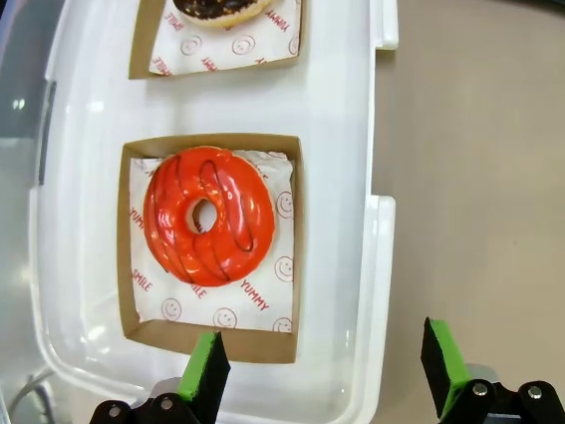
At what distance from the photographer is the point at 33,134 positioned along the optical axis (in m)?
0.28

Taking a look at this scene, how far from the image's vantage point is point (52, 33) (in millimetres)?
274

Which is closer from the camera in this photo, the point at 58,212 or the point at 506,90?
the point at 506,90

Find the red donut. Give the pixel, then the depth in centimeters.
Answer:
[208, 217], 24.4 centimeters

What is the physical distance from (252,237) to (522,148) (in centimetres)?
20.3

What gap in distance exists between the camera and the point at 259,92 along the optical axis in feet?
0.83

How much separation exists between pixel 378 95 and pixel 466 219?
108 mm

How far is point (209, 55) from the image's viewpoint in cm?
26.0

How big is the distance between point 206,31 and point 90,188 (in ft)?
0.54

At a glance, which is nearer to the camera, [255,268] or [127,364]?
[255,268]

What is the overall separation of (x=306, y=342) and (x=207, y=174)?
135 millimetres

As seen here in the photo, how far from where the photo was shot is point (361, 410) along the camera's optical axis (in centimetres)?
21.4

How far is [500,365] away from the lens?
0.22 m

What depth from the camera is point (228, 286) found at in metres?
0.26

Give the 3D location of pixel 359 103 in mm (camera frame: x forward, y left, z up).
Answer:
(238, -52, 76)

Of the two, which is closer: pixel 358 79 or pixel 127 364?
pixel 358 79

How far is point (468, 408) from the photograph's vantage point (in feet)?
0.26

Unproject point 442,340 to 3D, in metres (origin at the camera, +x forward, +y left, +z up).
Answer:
(0.118, -0.059, -0.047)
